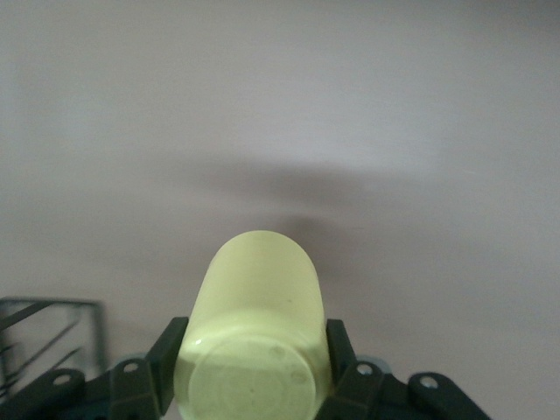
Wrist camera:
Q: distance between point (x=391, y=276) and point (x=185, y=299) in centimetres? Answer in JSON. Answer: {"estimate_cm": 22.1}
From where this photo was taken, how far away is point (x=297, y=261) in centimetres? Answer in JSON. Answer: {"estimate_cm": 18.0}
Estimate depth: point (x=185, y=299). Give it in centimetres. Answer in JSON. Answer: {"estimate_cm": 37.0}
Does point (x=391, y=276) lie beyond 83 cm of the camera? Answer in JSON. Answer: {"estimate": false}
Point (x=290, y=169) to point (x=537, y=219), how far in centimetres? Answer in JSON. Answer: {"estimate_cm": 23.9}
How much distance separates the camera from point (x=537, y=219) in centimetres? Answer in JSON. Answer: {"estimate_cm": 31.7}
